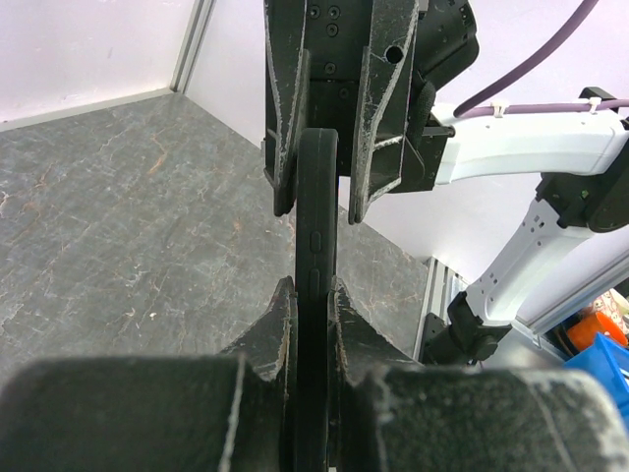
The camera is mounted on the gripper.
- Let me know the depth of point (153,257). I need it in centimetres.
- It's roughly 52.5 cm from the lens.
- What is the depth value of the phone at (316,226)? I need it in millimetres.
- 126 mm.
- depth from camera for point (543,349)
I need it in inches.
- Its depth is about 33.6 in.
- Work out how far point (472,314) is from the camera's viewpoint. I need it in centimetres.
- Point (472,314) sits about 56.8 cm away.
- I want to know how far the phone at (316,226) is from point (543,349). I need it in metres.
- Somewhere around 0.919 m.
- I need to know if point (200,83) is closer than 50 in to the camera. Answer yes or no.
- yes
